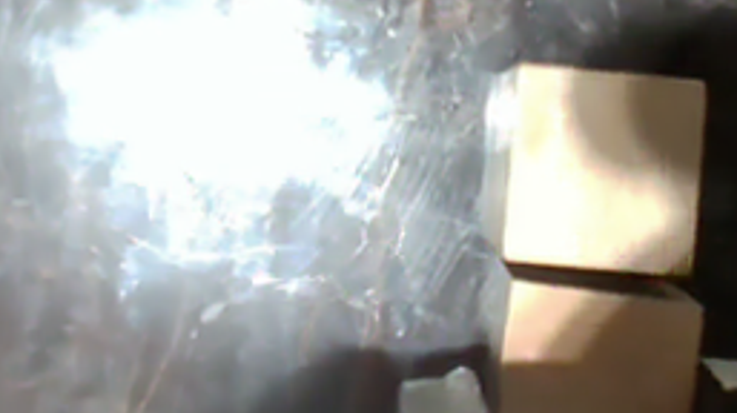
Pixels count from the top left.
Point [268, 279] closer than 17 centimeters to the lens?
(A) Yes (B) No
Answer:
B
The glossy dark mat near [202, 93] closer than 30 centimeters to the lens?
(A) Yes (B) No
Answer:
A
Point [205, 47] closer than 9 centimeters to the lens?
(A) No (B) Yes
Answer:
A
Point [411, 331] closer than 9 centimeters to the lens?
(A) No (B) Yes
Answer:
A
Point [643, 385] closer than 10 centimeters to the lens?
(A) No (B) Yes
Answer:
A
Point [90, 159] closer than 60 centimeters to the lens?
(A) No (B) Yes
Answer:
B
